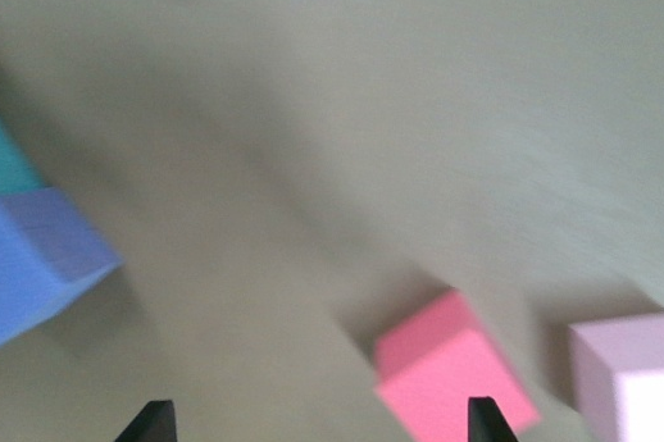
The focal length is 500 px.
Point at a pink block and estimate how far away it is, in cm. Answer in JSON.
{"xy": [436, 361], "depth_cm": 24.8}
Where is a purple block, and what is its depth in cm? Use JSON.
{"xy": [23, 254], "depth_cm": 24.7}
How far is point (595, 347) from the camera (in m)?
0.272
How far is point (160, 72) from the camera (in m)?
0.285
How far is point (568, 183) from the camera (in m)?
0.283
